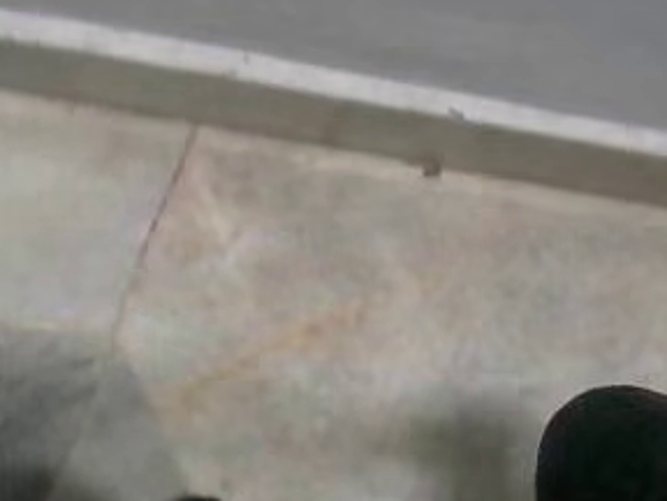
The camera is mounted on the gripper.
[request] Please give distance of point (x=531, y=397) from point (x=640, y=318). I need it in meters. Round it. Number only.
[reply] 0.10
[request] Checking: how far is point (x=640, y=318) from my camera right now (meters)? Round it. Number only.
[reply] 0.73
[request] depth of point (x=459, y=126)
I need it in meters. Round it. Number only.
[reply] 0.66
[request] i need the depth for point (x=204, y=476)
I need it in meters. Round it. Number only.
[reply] 0.64
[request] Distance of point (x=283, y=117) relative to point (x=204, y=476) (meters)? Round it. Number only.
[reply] 0.26
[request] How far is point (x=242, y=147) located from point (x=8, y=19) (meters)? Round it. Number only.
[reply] 0.19
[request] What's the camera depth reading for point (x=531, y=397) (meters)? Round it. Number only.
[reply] 0.70
